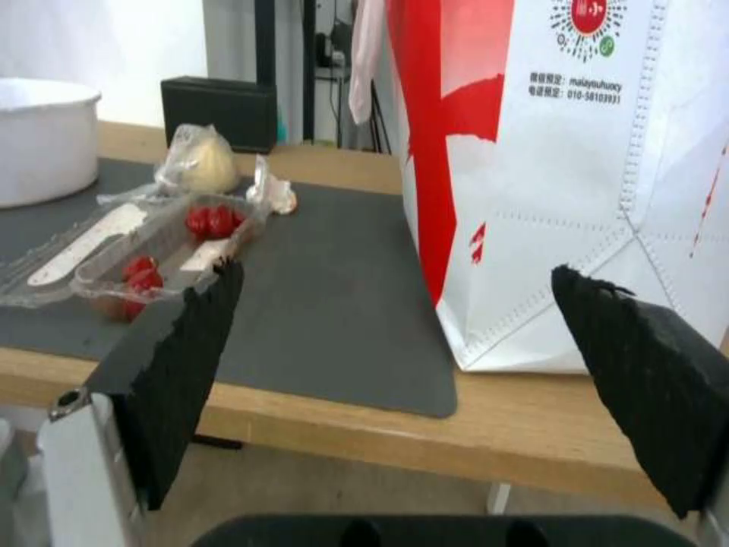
more distant of point 286,489 / point 673,205: Point 286,489
point 503,195-to-point 233,126 depth gap: 469 millimeters
point 517,212 depth: 258 millimeters
point 108,51 camera distance: 833 millimeters
point 272,253 z distance from camera: 428 millimeters
point 286,489 → point 233,126 length: 817 millimeters
